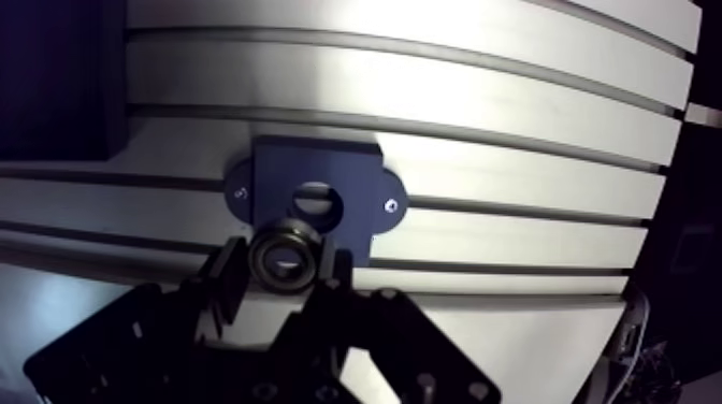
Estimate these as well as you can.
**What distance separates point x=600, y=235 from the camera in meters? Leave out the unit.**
0.297

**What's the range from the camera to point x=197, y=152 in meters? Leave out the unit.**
0.252

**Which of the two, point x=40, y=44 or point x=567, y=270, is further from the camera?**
point x=567, y=270

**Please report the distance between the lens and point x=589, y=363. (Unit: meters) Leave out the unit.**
0.344

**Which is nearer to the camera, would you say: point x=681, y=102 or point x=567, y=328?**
point x=681, y=102

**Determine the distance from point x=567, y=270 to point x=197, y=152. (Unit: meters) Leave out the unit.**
0.302

